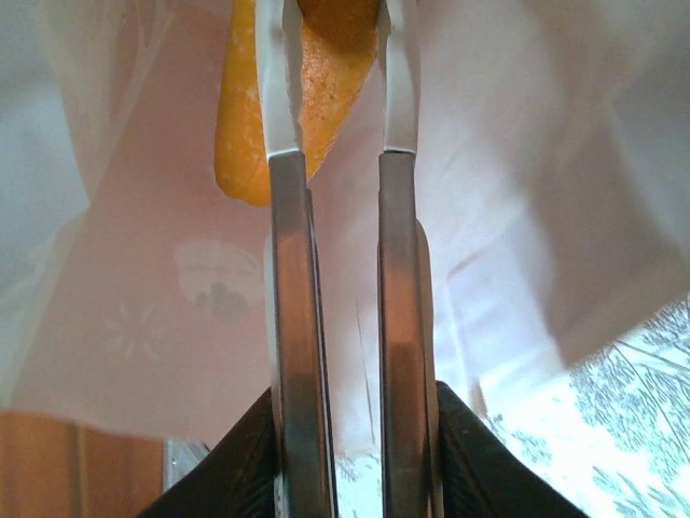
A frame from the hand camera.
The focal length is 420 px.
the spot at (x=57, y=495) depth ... 55.5 cm
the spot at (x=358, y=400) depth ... 31.6 cm
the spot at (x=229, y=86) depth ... 15.3 cm
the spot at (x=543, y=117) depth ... 20.3 cm
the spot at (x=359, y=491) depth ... 33.3 cm
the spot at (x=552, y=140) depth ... 20.2 cm
